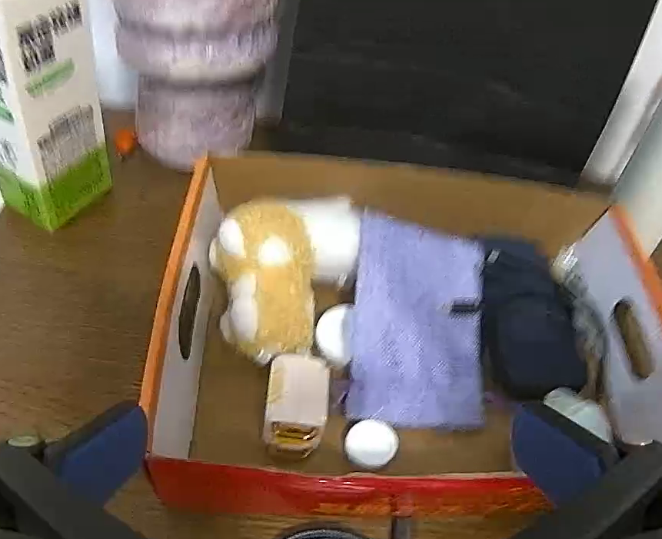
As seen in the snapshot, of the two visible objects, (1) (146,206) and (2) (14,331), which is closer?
(2) (14,331)

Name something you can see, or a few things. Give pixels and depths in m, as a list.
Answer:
- dark blue pouch [527,328]: 0.380 m
- beige bottle [296,405]: 0.310 m
- open cardboard box [173,336]: 0.309 m
- yellow-and-white plush toy [265,274]: 0.348 m
- small white round jar [370,443]: 0.330 m
- milk carton [34,89]: 0.332 m

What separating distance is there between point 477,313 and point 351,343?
98 millimetres

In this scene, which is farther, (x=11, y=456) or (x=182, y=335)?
(x=182, y=335)

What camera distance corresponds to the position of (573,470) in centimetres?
10.4

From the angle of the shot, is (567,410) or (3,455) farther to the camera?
(567,410)

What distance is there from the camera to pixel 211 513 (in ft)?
0.983

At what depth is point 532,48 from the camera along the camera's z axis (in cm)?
38.4

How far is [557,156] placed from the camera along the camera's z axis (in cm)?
44.4

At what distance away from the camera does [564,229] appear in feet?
1.475

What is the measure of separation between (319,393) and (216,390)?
0.075m

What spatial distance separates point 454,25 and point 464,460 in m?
0.298

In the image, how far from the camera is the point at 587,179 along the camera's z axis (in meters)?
0.568

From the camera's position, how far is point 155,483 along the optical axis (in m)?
0.269

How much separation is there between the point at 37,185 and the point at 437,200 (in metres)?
0.301

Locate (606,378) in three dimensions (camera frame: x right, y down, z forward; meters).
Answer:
(0.207, 0.082, 0.392)

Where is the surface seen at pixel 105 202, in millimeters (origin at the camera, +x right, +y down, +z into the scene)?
(-187, -55, 449)

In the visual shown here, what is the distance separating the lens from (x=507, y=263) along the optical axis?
415 millimetres
